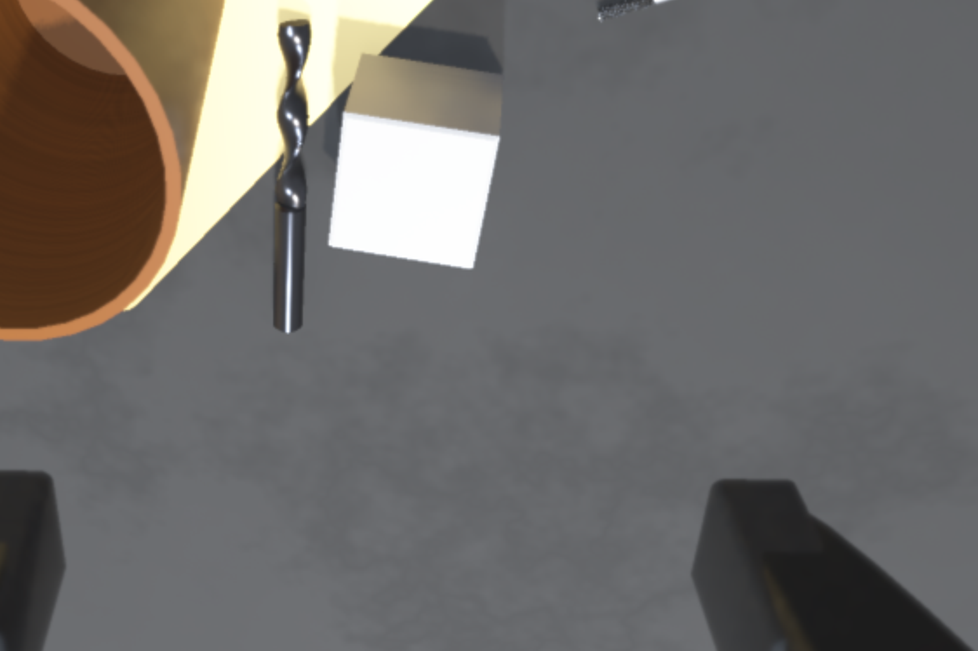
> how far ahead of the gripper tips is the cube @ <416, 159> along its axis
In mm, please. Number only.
175
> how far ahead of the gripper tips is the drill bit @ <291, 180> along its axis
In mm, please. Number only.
212
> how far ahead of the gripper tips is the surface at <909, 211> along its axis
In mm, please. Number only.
199
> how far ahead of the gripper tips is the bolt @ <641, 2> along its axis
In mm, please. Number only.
200
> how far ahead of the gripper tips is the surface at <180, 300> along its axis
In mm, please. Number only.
229
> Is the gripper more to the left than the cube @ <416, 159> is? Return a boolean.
True
